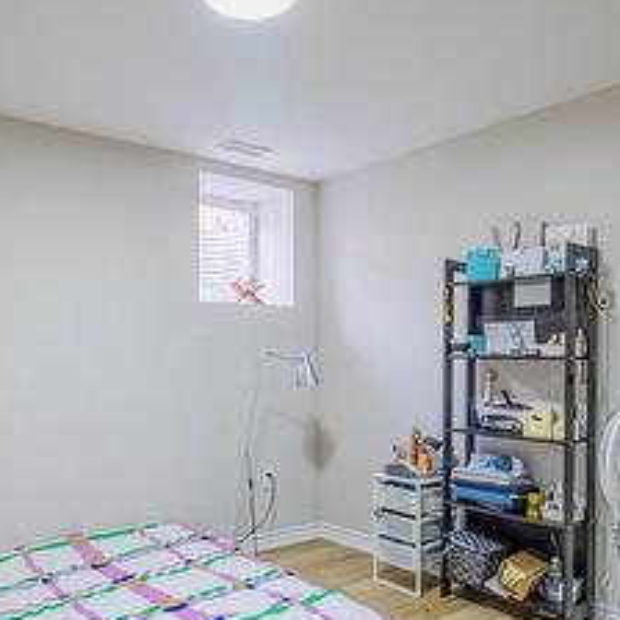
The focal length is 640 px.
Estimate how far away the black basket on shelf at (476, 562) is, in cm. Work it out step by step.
Edge pixels: (445, 550), (507, 550)
True span ≈ 31.8 cm
Span in pixels = 507 - 445 = 62 px
Distance = focal length · true span / span in pixels = 640 · 31.8 / 62 = 328.3 cm
